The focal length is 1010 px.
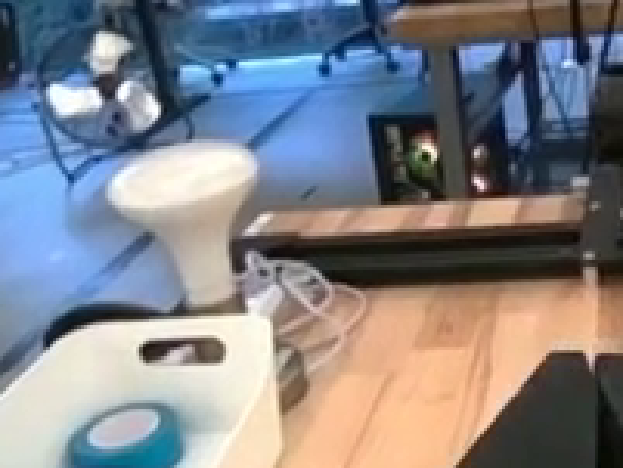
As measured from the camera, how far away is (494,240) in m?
0.839

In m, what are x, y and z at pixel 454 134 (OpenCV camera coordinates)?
(0.293, -0.200, 2.015)

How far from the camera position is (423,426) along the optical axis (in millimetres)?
628

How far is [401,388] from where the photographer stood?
0.675 metres

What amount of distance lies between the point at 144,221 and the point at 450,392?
22.1cm

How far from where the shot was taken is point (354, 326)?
0.774m

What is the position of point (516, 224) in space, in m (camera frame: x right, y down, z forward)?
(0.178, -0.008, 0.853)

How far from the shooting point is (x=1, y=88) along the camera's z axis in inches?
213.48

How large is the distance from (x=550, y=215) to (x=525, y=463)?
82.6cm

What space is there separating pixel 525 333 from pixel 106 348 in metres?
0.281

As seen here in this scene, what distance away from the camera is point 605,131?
28.66 inches

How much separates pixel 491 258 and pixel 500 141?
1772 millimetres

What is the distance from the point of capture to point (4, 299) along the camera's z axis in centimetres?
332.5

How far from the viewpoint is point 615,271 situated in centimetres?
76.1

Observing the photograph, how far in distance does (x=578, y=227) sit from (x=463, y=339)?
173 mm

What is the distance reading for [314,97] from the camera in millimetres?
4339

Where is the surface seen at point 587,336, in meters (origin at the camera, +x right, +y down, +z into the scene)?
(0.195, 0.073, 0.689)

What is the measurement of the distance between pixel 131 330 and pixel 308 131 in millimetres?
3201
